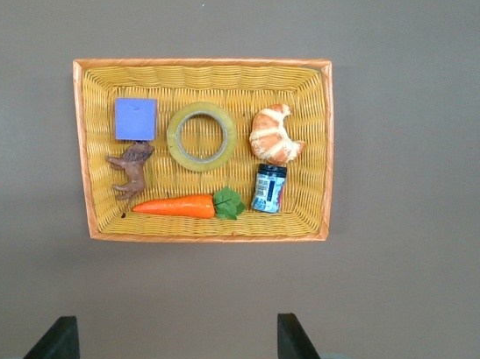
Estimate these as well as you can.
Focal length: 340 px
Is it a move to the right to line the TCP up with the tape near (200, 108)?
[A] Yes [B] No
A

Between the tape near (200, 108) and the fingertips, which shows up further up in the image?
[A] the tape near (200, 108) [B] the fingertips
A

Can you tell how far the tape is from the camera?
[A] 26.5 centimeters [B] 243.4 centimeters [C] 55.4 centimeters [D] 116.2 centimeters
C

